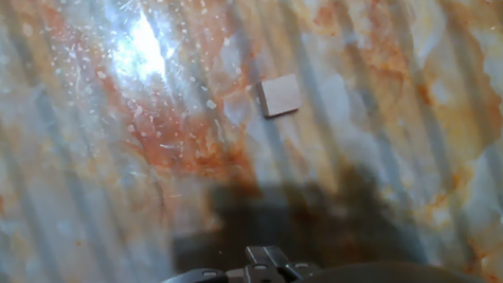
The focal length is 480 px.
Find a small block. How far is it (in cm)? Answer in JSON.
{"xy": [281, 96], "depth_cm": 39.6}
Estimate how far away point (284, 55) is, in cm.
42.1
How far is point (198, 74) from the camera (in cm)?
42.1
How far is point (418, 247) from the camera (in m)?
0.438
